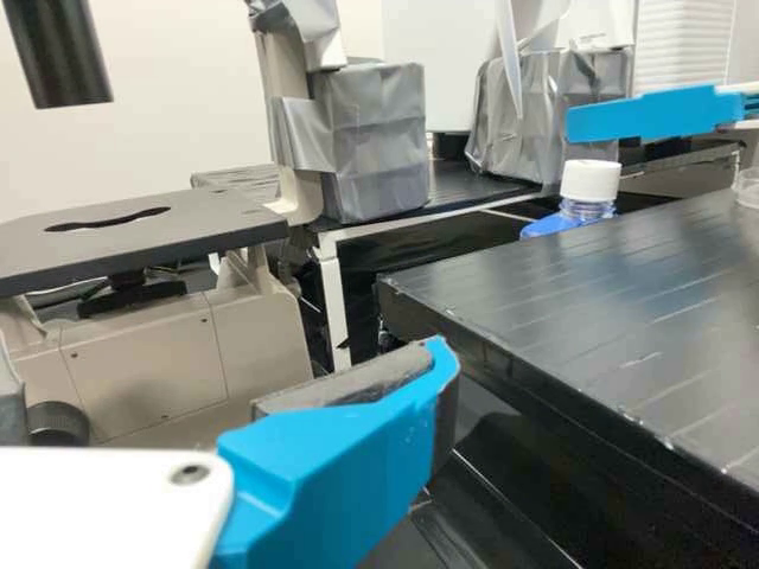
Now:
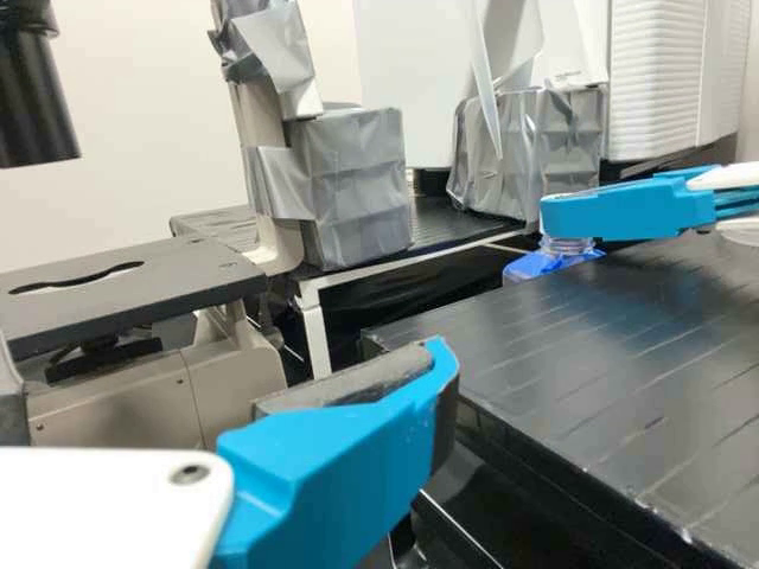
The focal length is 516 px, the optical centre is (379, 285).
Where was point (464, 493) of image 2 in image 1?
[468, 430]
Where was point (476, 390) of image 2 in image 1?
[484, 326]
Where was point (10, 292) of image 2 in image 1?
[45, 229]
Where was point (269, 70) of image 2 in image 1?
[296, 20]
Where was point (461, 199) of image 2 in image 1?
[480, 162]
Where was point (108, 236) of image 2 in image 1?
[130, 192]
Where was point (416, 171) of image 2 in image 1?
[436, 135]
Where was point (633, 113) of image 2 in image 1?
[658, 78]
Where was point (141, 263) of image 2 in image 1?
[168, 209]
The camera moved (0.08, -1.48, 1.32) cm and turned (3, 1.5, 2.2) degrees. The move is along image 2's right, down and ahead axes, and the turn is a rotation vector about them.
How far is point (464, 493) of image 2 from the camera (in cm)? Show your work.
In image 1: (468, 430)
Lens distortion: small
Corrected for the turn = (468, 430) rotated by (-3, -1.5, -2.2) degrees = (462, 456)
Parallax in y = 456 - 493 = -37 px
Pixels from centre = 456 - 285 = 171 px
Depth = (focal length · move down - pixels from centre · move ahead) / parallax = (516 · (-1.48) - 171 · 1.32) / (-37) = (-763.68 - 225.72) / (-37) = -989.4 / (-37) = 26.7 cm
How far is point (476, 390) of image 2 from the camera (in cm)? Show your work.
In image 1: (484, 326)
Lens distortion: small
Corrected for the turn = (484, 326) rotated by (-3, -1.5, -2.2) degrees = (473, 349)
Parallax in y = 349 - 390 = -41 px
Pixels from centre = 349 - 285 = 64 px
Depth = (focal length · move down - pixels from centre · move ahead) / parallax = (516 · (-1.48) - 64 · 1.32) / (-41) = (-763.68 - 84.48) / (-41) = -848.16 / (-41) = 20.7 cm
